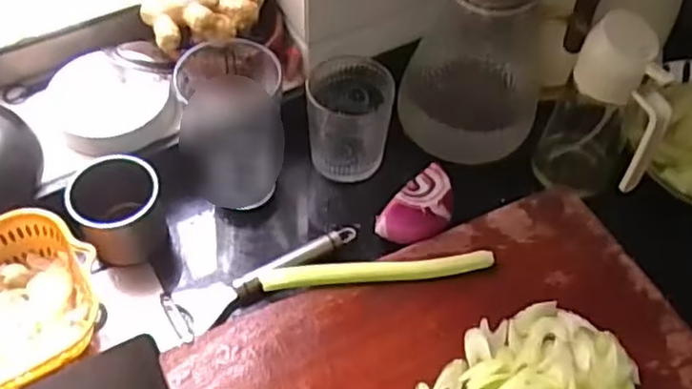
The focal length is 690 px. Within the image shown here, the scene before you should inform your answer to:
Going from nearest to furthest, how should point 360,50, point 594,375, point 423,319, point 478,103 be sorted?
point 594,375
point 423,319
point 478,103
point 360,50

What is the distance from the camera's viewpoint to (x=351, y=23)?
2.339 ft

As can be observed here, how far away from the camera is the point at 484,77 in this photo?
648 mm

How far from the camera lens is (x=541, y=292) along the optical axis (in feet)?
1.90

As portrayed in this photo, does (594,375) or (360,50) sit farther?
(360,50)

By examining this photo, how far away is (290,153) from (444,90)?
0.17m

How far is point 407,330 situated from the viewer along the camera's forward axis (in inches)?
21.98

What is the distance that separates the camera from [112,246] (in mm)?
599

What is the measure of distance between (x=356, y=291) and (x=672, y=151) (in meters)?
0.33

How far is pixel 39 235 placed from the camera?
1.912 ft

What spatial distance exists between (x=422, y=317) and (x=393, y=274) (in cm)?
4.4

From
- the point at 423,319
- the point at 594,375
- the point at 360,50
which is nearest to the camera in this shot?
the point at 594,375

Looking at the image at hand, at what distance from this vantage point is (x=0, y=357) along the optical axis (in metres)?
0.53

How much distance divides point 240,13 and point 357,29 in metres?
0.13

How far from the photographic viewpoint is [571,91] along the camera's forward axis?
24.10 inches

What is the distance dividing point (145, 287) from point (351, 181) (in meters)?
0.22

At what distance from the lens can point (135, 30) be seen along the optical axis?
2.252 ft

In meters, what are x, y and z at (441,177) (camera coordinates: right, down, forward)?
(0.087, -0.015, 0.626)

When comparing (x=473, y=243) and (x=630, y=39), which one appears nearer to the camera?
(x=630, y=39)

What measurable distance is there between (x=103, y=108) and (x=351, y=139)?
22.9cm

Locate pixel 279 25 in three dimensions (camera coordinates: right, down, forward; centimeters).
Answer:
(-6.4, -16.3, 66.7)

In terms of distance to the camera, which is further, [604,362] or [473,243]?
[473,243]

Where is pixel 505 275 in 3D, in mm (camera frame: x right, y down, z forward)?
(135, 68, 585)
